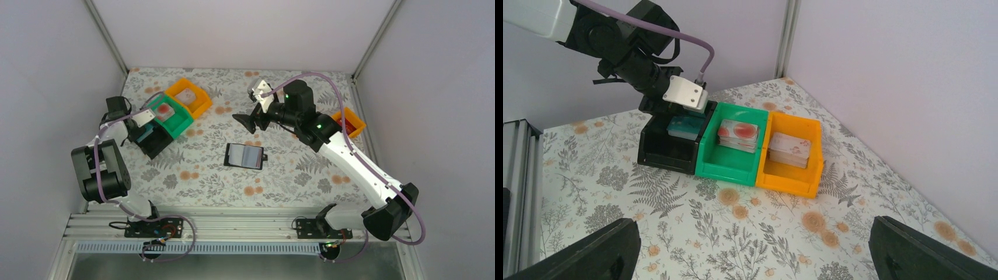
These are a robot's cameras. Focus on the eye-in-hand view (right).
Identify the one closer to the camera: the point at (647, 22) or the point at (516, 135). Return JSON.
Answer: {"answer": "point at (647, 22)"}
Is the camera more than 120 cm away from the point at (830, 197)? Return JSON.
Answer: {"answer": false}
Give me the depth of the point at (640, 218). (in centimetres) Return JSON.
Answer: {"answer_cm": 45.2}
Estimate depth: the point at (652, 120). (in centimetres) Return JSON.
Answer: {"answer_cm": 52.3}
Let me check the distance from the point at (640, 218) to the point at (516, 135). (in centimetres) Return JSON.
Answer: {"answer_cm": 37.9}
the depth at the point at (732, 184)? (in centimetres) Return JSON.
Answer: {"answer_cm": 52.3}
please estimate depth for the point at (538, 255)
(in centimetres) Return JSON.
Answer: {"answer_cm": 39.3}
